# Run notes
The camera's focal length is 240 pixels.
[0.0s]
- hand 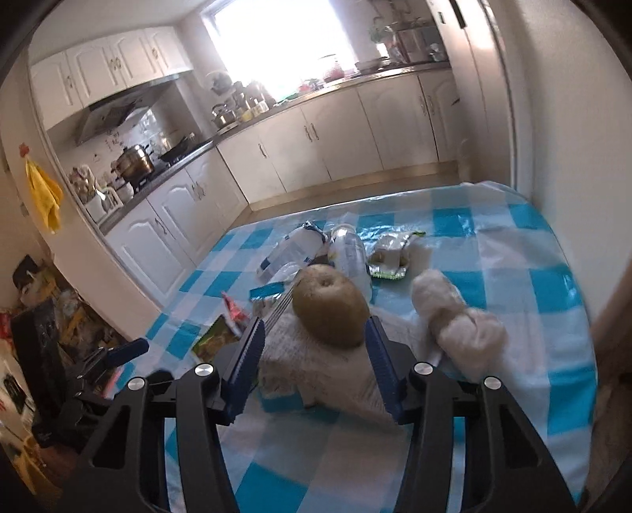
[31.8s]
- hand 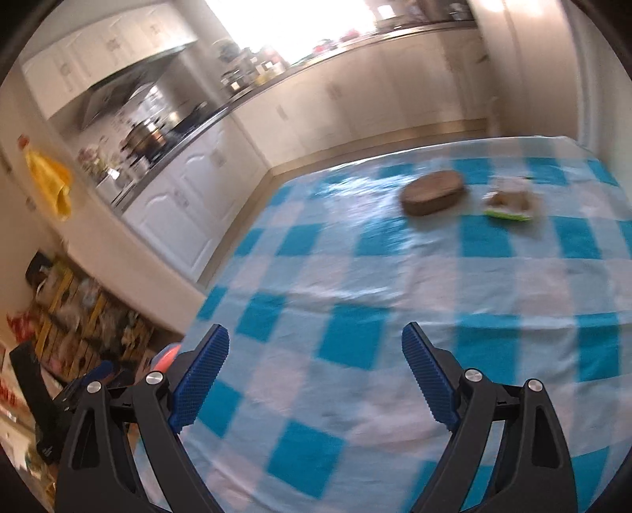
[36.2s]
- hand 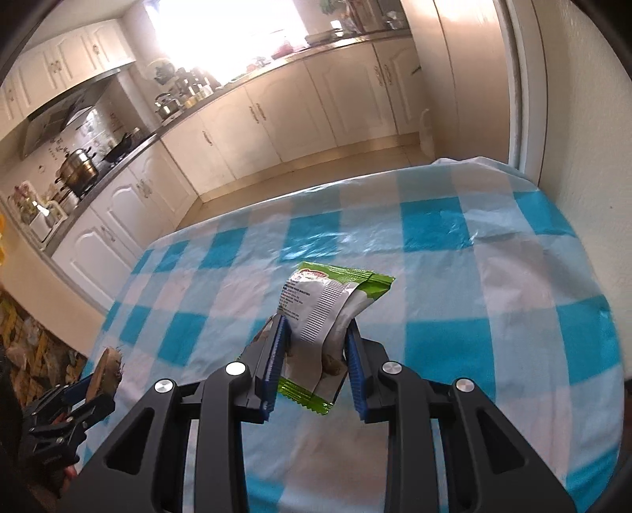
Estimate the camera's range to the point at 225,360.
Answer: approx. 0.171 meters
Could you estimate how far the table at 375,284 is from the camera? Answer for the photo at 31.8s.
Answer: approx. 0.228 meters
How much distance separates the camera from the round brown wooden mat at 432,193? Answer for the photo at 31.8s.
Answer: approx. 0.243 meters
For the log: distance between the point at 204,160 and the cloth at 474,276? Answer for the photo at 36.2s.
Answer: approx. 1.926 meters
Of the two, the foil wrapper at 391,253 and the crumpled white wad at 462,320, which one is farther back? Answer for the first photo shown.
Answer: the foil wrapper
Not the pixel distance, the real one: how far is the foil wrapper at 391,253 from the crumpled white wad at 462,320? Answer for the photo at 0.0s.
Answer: approx. 0.126 meters
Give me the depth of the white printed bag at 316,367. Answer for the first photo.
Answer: approx. 0.157 meters
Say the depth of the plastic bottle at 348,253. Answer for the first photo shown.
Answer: approx. 0.243 meters
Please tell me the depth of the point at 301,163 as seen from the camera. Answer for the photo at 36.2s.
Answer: approx. 1.572 meters
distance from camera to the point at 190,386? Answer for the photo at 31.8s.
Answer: approx. 0.070 meters
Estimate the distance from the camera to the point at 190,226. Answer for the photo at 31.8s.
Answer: approx. 1.409 meters
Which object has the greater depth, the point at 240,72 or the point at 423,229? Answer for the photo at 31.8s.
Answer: the point at 240,72
